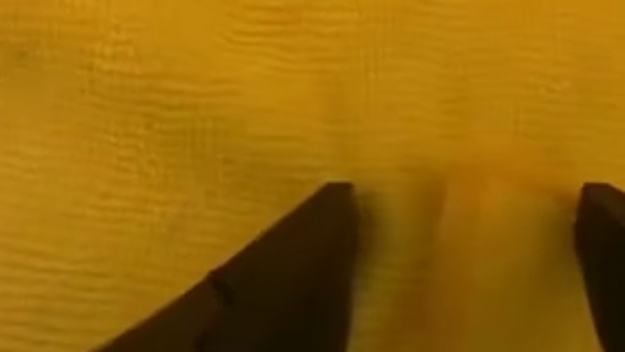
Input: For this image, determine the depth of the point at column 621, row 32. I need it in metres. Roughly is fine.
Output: I'd say 0.11 metres.
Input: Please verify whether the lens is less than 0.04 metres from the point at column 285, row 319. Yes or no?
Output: no
